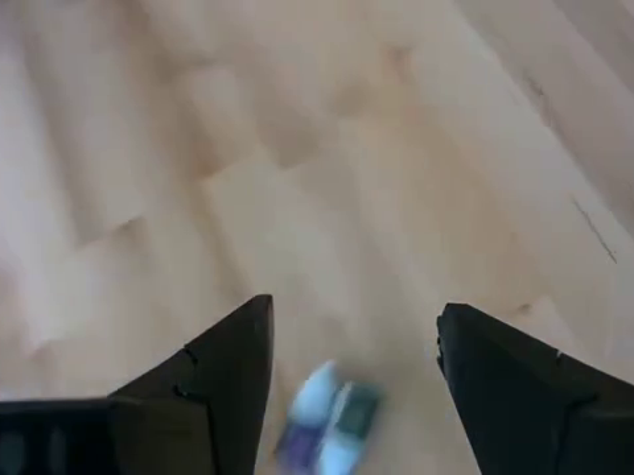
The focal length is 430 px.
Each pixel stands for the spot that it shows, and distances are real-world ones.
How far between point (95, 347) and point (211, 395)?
0.741 ft

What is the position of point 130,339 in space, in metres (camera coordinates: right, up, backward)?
(-0.109, -0.059, -0.248)

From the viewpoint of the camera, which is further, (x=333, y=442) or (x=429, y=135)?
(x=429, y=135)

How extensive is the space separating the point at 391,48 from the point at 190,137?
0.451ft

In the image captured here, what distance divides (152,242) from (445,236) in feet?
0.564

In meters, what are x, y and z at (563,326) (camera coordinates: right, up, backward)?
(0.119, -0.043, -0.203)

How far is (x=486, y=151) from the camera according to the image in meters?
0.233

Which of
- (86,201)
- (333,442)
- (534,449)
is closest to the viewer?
(534,449)

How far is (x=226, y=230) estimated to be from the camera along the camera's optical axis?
253mm

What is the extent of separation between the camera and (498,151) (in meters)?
0.231

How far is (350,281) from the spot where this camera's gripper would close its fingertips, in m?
0.121

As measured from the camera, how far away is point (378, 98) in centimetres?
25.4

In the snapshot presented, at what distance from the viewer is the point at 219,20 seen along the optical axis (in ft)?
0.967

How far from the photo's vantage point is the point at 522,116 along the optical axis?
0.766ft

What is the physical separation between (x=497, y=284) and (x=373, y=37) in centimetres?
16.7

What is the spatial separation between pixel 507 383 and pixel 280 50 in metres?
0.257

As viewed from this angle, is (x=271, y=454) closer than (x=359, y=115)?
Yes

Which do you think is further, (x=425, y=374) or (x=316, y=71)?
(x=316, y=71)

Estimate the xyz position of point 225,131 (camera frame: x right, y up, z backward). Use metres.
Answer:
(-0.058, 0.067, -0.271)

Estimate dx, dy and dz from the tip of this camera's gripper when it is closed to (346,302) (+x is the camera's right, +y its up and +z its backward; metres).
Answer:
(0.004, -0.015, -0.118)

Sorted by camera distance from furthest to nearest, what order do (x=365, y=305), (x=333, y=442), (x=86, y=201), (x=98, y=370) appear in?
(x=86, y=201)
(x=98, y=370)
(x=365, y=305)
(x=333, y=442)

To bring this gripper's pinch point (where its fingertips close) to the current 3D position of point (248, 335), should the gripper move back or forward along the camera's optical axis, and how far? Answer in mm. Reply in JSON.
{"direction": "back", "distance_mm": 29}

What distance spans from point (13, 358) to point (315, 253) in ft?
0.647

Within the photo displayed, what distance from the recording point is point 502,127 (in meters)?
0.234

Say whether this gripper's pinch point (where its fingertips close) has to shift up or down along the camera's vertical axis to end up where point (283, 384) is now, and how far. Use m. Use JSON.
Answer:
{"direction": "down", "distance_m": 0.057}

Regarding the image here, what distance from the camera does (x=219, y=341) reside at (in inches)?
3.05

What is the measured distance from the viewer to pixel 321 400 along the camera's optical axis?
20.3 cm
